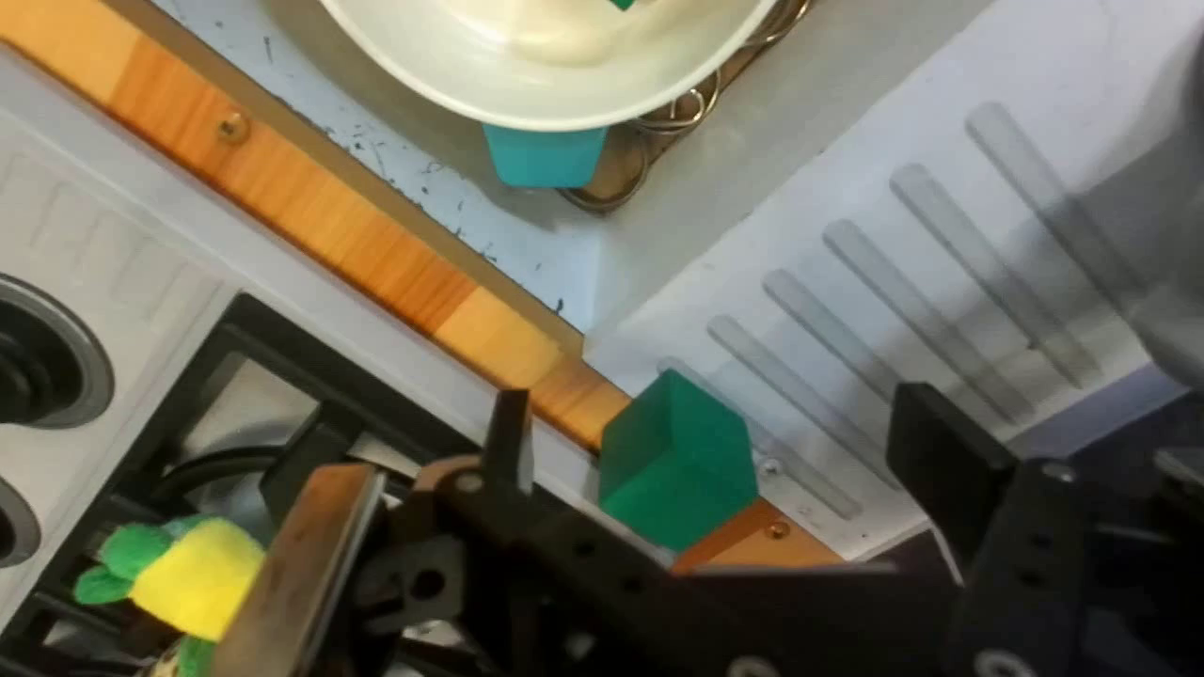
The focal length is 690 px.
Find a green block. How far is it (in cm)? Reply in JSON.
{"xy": [679, 476], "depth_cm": 17.2}
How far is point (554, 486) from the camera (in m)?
0.190
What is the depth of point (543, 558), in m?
0.089
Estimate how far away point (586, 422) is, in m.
0.198
